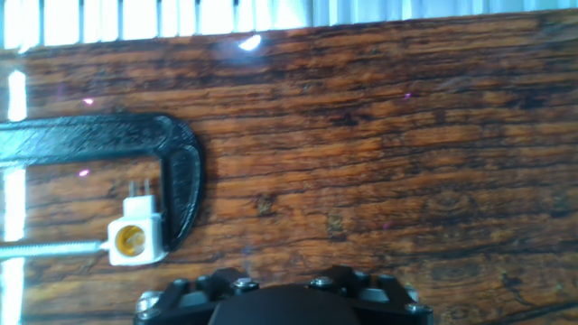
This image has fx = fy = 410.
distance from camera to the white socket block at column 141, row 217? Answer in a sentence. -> The depth is 38.4 centimeters.
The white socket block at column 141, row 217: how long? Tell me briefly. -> 6.8 centimeters, roughly.
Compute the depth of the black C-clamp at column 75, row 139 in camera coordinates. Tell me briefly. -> Close to 40.8 centimeters.
